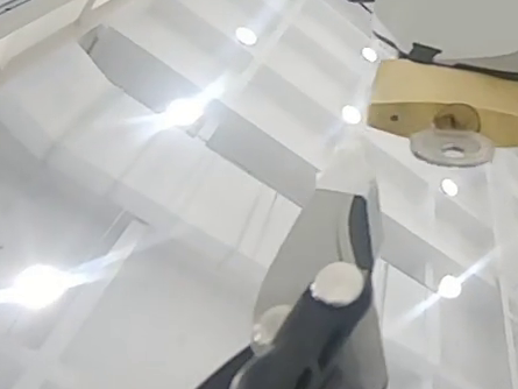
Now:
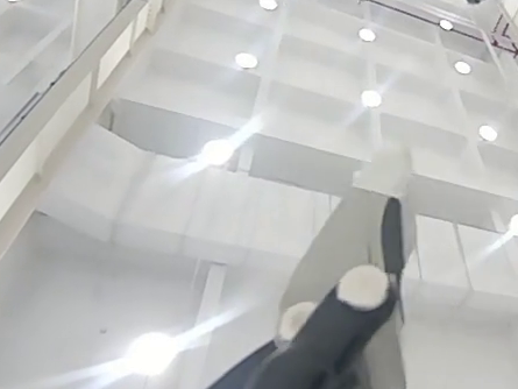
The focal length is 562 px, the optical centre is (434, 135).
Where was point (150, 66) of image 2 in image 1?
[151, 7]
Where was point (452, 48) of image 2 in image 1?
hidden
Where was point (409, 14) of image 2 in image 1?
hidden
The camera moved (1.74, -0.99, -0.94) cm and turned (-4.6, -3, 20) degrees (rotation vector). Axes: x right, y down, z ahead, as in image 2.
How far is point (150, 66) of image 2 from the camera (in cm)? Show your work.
In image 1: (151, 7)
Lens distortion: too large to triangulate
Estimated depth ~ 470.6 cm
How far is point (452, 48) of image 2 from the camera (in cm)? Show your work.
In image 1: hidden, so can't triangulate
Estimated depth ~ 632.9 cm
